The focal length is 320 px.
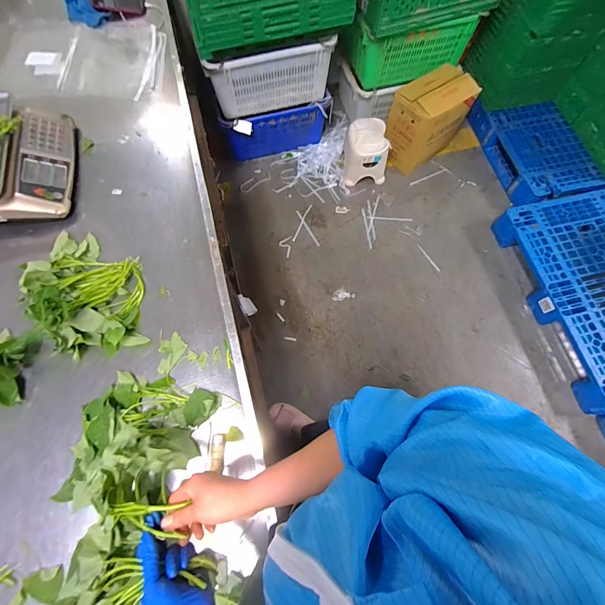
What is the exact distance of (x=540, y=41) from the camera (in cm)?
131.0

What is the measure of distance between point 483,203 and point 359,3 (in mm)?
1033

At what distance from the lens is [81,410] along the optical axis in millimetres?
657

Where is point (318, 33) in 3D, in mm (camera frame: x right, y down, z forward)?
(64, -1046, 1257)

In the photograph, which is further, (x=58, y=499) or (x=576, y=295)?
(x=576, y=295)

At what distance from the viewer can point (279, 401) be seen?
4.558 ft

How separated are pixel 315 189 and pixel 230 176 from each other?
17.94 inches

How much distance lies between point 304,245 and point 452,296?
29.54 inches

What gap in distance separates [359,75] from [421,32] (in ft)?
0.978

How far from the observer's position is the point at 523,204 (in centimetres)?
158.3

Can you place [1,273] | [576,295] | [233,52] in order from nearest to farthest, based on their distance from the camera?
[1,273], [233,52], [576,295]

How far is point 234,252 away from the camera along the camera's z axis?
1.582 m

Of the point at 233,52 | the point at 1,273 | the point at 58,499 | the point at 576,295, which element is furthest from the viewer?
the point at 576,295

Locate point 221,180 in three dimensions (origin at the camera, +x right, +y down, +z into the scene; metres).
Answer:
(-0.429, -0.650, 1.721)

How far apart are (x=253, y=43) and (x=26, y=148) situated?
86.1 cm

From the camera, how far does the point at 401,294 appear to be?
5.053ft

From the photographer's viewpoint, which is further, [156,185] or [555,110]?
[555,110]

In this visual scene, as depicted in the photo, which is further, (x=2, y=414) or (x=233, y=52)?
(x=233, y=52)

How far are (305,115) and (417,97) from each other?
523 mm

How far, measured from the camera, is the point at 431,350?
146.3 centimetres

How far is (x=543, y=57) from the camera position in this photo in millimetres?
1390

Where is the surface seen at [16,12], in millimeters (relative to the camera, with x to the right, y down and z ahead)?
(-962, -975, 1088)

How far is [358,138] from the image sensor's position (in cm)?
160.8
